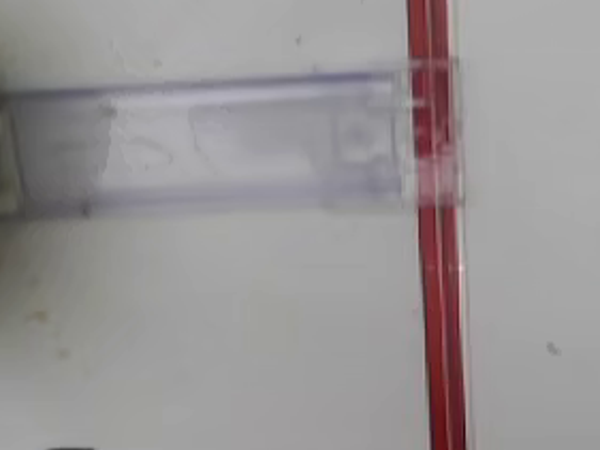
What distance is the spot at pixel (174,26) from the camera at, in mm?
Roughly 267 millimeters from the viewpoint.
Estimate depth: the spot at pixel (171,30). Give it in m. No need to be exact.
Estimated at 0.27 meters.
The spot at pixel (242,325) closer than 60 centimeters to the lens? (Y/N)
Y
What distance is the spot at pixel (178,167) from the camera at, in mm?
Somewhere near 276 millimeters.
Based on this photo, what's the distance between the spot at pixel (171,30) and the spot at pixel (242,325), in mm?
80 millimeters
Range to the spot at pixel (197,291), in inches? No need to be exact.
The camera is 11 inches from the spot at pixel (197,291).
